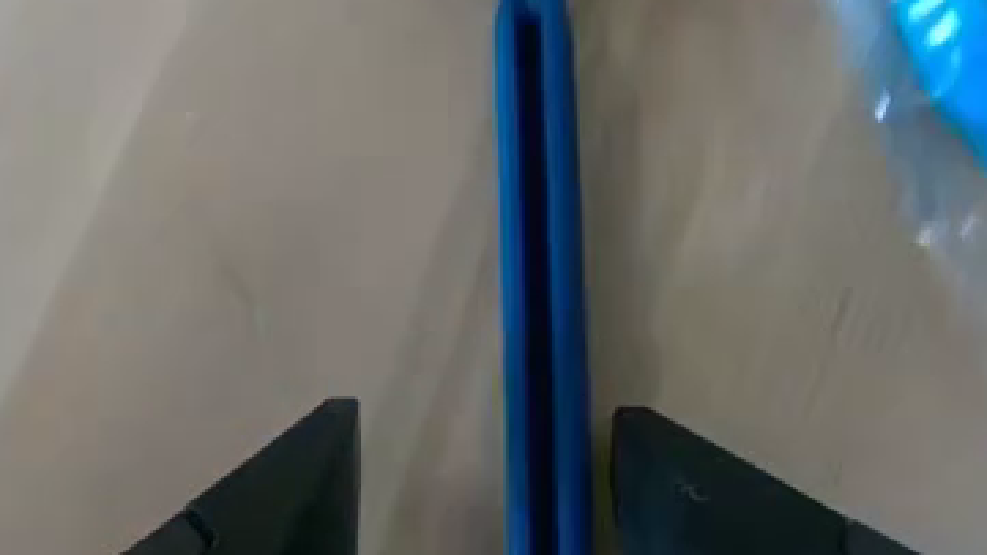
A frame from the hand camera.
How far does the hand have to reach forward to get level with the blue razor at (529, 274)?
Roughly 1.1 centimetres ahead of the tips.
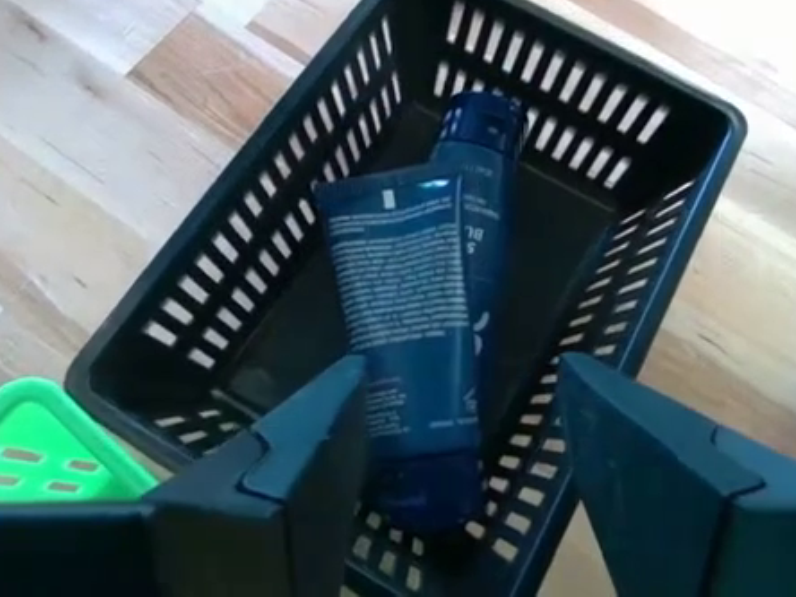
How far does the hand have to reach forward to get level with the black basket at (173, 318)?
Roughly 3.8 centimetres ahead of the tips.
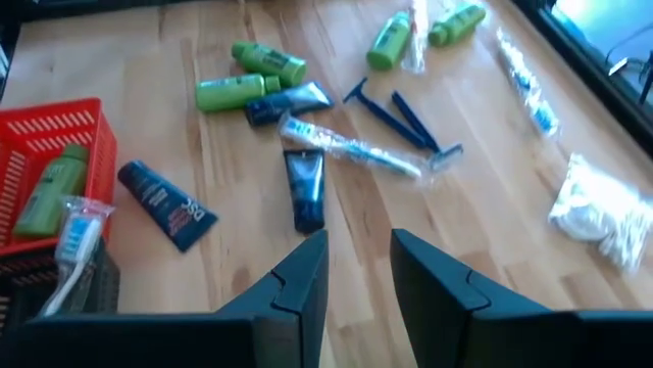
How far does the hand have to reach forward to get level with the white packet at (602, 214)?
Roughly 19.2 centimetres ahead of the tips.
